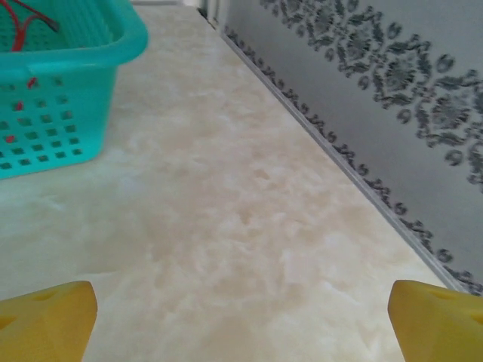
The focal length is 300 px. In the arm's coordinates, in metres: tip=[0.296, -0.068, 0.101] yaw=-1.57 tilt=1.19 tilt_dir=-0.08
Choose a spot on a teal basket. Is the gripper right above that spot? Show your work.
Teal basket: pixel (56, 83)
Spot straight below the gripper: (212, 359)
Offset right in the image ≈ -0.096 m
Offset up in the image ≈ 0.104 m
Image right, in the arm's axes = (cos(yaw), sin(yaw)) = (cos(-1.57), sin(-1.57)) = (0.001, -1.000)
Image up, in the arm's axes = (-sin(yaw), cos(yaw)) = (1.000, 0.001)
Move = offset right * image right + offset up * image up = -0.096 * (0.001, -1.000) + 0.104 * (1.000, 0.001) = (0.104, 0.096) m
Goal = tip + move = (0.296, -0.068) + (0.104, 0.096) = (0.400, 0.028) m
Length of the move = sqrt(0.104^2 + 0.096^2) = 0.142 m
Lined up (within 0.02 m)? 0.142 >= 0.02, so no
